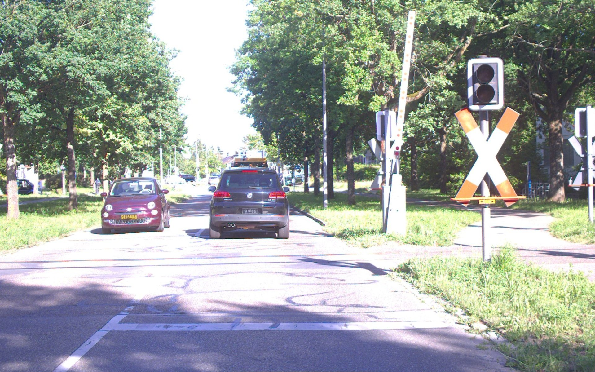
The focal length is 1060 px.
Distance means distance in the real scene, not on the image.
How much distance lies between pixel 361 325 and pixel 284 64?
35217mm

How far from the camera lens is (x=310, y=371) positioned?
313 inches

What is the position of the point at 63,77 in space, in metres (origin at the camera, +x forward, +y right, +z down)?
(33.98, -7.42, -3.32)

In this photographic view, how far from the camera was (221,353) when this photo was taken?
8.73 metres

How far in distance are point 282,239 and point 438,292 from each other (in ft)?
36.7

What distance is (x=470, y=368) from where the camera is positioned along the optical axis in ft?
26.6

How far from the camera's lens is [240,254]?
772 inches

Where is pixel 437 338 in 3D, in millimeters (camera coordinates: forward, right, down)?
(9521, 1270, 1390)

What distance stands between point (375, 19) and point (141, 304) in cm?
2035

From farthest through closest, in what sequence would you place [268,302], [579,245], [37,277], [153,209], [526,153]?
[526,153] → [153,209] → [579,245] → [37,277] → [268,302]

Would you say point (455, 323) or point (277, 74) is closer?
point (455, 323)

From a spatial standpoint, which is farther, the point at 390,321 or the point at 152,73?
the point at 152,73

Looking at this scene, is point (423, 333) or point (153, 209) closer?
point (423, 333)

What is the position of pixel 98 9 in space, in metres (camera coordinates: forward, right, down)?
(34.93, -6.49, -5.63)

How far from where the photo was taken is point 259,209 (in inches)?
925

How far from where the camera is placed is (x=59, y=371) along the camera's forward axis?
800 cm

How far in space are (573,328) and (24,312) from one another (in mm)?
6040

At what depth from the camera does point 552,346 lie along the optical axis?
8.50 meters

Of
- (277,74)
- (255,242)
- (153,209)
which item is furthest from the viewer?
(277,74)

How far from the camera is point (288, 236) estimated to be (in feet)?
78.2

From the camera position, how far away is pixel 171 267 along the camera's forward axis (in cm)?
1704

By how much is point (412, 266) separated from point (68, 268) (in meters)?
5.53

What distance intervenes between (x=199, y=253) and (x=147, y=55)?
1649 cm
